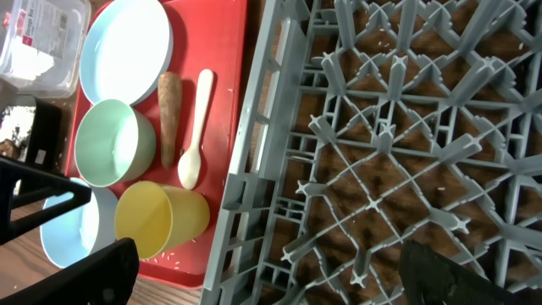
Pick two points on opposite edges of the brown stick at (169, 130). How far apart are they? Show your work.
True size ≈ 12.3 cm
Edges: (169, 72), (169, 167)
Size in the image = 167 − 72 = 95 px
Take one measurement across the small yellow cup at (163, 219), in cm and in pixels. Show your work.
True size ≈ 9.9 cm
Edges: (115, 219), (208, 219)
Size in the image = 208 − 115 = 93 px
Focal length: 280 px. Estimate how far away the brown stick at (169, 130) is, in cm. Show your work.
Distance from the camera = focal length × true size ÷ size in the image = 280 × 12.3 ÷ 95 = 36.3 cm
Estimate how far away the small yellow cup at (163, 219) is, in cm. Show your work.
Distance from the camera = focal length × true size ÷ size in the image = 280 × 9.9 ÷ 93 = 29.8 cm
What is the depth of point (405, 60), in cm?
19.7
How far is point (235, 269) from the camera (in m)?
0.253
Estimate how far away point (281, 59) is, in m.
0.261
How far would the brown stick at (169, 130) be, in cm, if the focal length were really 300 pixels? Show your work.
Distance from the camera = focal length × true size ÷ size in the image = 300 × 12.3 ÷ 95 = 38.8 cm
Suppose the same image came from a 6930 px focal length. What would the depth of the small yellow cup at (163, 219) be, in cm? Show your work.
Distance from the camera = focal length × true size ÷ size in the image = 6930 × 9.9 ÷ 93 = 737.7 cm
